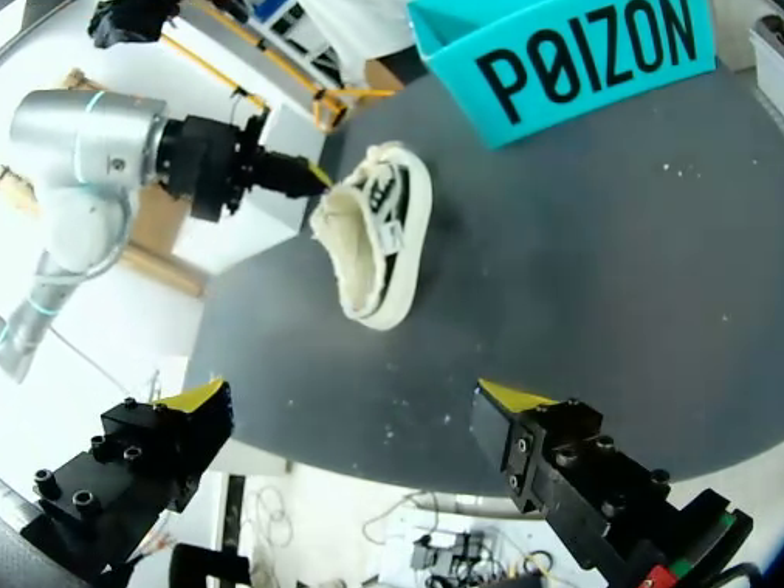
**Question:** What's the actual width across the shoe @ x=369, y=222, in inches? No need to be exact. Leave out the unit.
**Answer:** 5

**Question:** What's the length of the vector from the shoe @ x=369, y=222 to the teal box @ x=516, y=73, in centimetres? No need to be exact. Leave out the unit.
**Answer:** 24

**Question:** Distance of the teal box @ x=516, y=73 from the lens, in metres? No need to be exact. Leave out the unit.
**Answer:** 0.27

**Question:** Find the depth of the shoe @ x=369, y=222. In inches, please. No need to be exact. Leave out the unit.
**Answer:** 13

